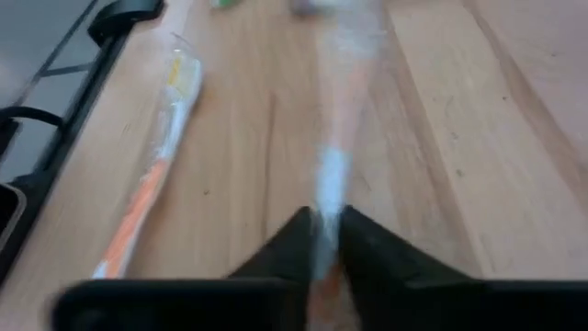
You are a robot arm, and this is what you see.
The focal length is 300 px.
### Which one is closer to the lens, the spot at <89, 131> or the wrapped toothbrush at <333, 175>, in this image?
the wrapped toothbrush at <333, 175>

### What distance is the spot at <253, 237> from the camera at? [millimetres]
96 mm

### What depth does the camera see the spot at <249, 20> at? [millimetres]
159 mm

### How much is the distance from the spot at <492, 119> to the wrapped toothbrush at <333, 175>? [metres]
0.059 m

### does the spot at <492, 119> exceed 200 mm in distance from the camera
no

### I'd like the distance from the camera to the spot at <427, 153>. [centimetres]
9.9 cm

